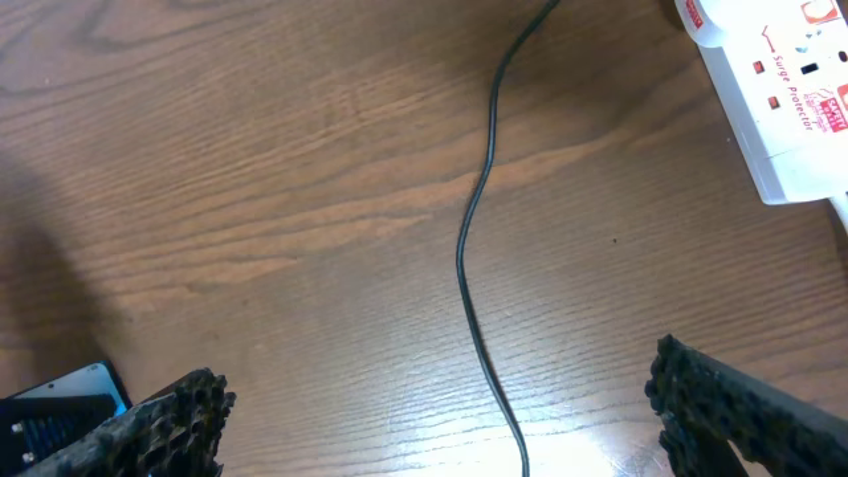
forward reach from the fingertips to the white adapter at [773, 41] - 19.5 cm.
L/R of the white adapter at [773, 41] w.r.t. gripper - Right.
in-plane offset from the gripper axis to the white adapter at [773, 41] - 19.9 cm to the right / 7.1 cm up.
